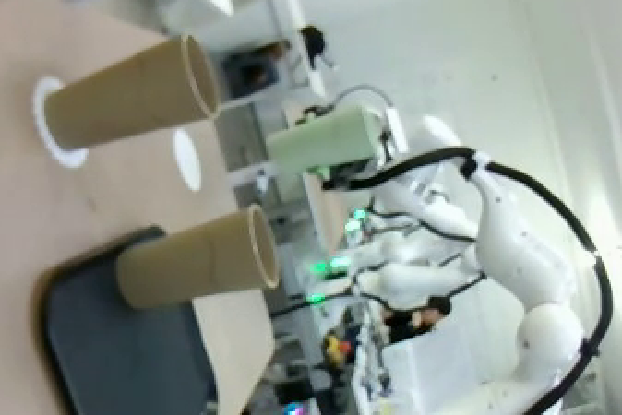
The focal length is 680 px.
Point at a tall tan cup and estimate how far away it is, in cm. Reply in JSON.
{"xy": [165, 87], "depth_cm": 59.0}
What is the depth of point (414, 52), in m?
5.076
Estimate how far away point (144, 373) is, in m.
0.717
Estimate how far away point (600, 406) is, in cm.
480.7
